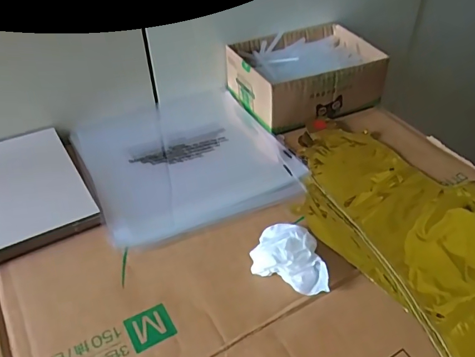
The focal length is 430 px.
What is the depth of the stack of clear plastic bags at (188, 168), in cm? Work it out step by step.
Edge pixels: (105, 224), (300, 160)
Real size: about 24.3 cm
Size in pixels = sqrt((300 - 105)^2 + (224 - 160)^2) = 205 px
Depth = focal length * real size / size in pixels = 430 * 24.3 / 205 = 51.0 cm
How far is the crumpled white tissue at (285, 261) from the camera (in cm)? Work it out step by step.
Edge pixels: (250, 267), (327, 267)
Real size: about 6.9 cm
Size in pixels = 327 - 250 = 77 px
Depth = focal length * real size / size in pixels = 430 * 6.9 / 77 = 38.5 cm
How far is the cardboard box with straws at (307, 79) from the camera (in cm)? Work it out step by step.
Edge pixels: (231, 93), (388, 56)
Real size: about 22.5 cm
Size in pixels = sqrt((388 - 231)^2 + (93 - 56)^2) = 161 px
Depth = focal length * real size / size in pixels = 430 * 22.5 / 161 = 60.1 cm
